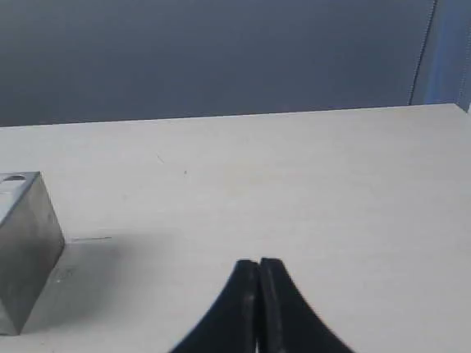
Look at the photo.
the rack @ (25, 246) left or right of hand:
left
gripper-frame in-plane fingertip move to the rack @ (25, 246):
193mm left, then 98mm down
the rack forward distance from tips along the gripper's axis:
198mm
